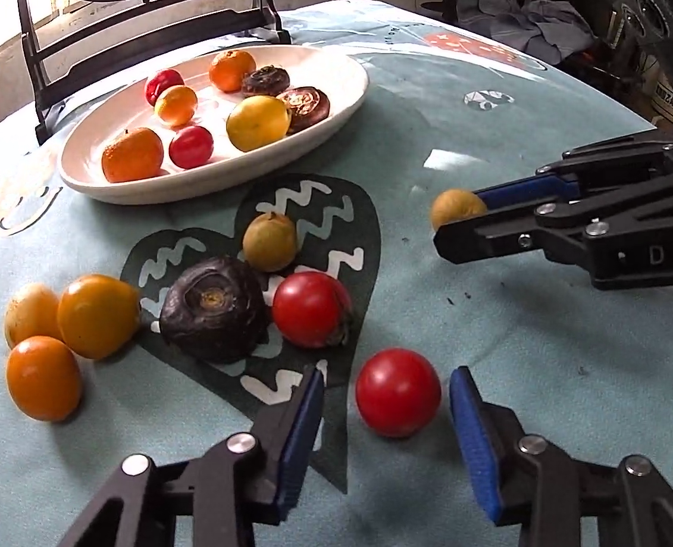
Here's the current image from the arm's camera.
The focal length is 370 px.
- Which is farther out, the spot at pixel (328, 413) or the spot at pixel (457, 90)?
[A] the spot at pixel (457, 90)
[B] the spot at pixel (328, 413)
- [A] the spot at pixel (457, 90)
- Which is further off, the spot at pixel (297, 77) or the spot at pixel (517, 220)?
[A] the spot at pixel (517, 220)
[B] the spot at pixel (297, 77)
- [B] the spot at pixel (297, 77)
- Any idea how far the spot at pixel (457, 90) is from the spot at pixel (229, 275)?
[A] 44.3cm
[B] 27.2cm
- [B] 27.2cm
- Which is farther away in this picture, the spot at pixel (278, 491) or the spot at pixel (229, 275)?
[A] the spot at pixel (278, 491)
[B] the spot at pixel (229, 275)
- [B] the spot at pixel (229, 275)
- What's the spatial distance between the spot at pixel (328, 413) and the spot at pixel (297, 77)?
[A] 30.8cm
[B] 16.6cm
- [A] 30.8cm
